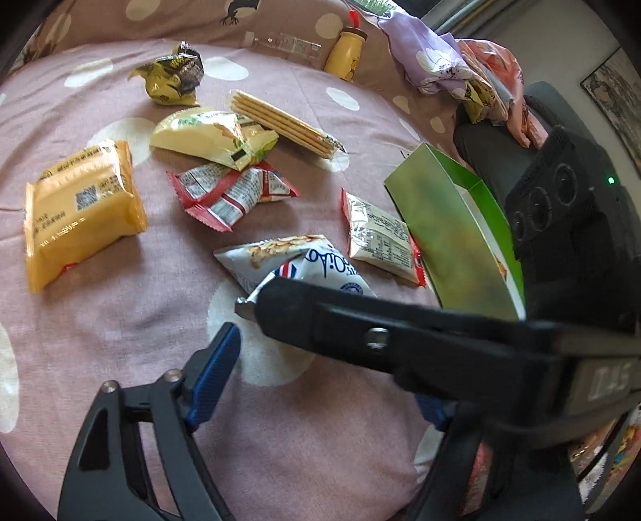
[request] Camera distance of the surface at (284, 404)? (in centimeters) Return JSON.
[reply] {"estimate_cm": 11.6}
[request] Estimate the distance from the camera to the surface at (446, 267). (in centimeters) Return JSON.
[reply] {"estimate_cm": 21.9}
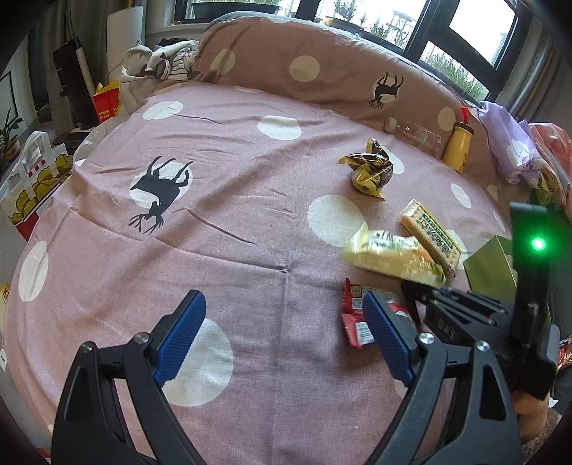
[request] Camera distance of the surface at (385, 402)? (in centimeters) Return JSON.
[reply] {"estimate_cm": 12.9}
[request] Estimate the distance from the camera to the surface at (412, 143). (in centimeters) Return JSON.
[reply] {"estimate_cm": 43.0}
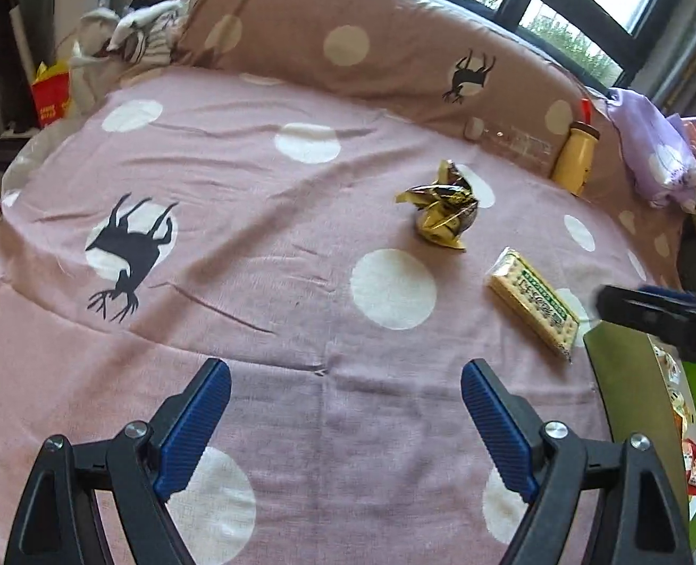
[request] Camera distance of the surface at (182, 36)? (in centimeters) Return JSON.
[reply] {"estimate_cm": 35.5}
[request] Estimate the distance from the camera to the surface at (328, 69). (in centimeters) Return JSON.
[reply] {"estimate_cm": 41.8}
